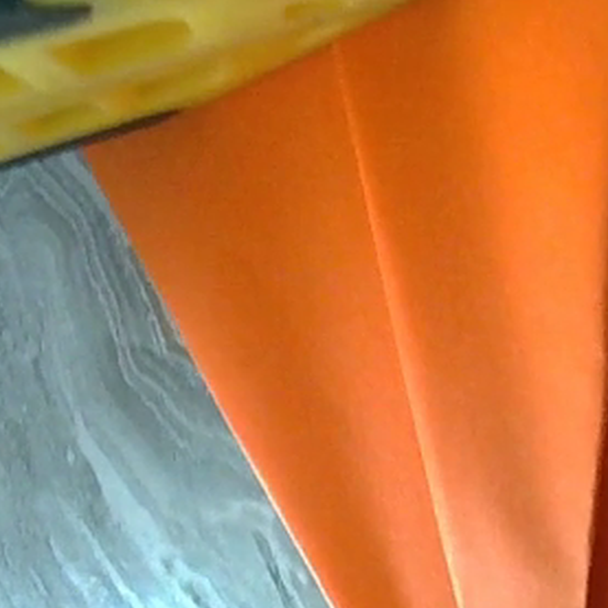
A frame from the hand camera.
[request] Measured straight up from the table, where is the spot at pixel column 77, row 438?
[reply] 0.0 centimetres
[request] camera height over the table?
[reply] 6.8 centimetres
